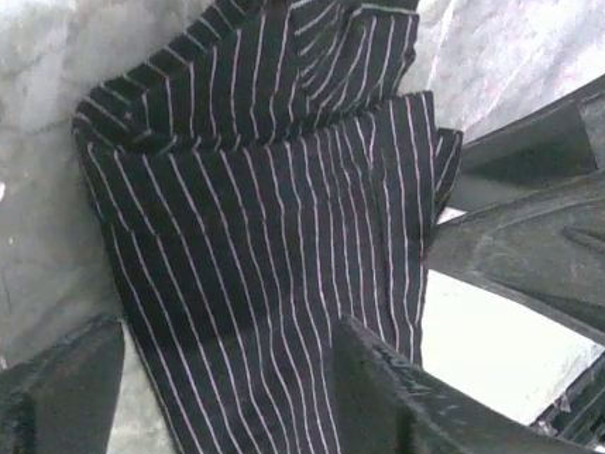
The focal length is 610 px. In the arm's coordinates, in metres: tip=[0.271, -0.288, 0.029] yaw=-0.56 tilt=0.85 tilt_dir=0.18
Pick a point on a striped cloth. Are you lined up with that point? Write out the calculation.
Striped cloth: pixel (271, 169)
Where the gripper would land if it went straight down: (190, 303)
Error right in the image ≈ 0.023 m
Error up in the image ≈ 0.033 m
Image right, in the arm's axes = (cos(yaw), sin(yaw)) = (cos(-0.56), sin(-0.56)) = (0.847, -0.531)
Image up, in the arm's axes = (-sin(yaw), cos(yaw)) = (0.531, 0.847)
Move = error right × image right + error up × image up = 0.023 × (0.847, -0.531) + 0.033 × (0.531, 0.847) = (0.037, 0.016) m
New position = tip + move = (0.271, -0.288) + (0.037, 0.016) = (0.308, -0.272) m
Length of the move = √(0.037² + 0.016²) = 0.040 m
Lined up (within 0.02 m)? 0.040 ≥ 0.02, so no
